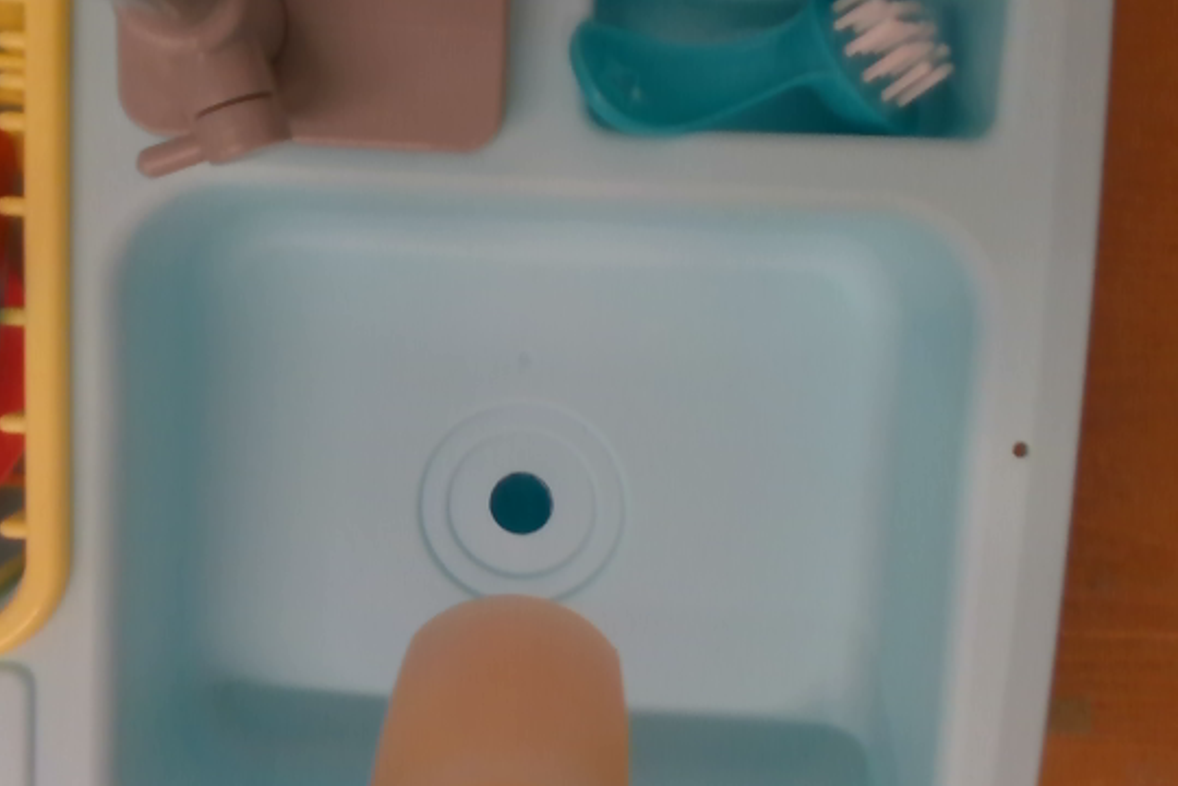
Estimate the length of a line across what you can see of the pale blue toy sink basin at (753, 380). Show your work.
Real size ≈ 20.4 cm
Edge pixels: (118, 522), (956, 564)
Size in pixels = √((956 - 118)² + (564 - 522)²) = 839 px
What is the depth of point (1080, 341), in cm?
30.7
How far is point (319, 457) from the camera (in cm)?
37.6
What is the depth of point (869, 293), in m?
0.361
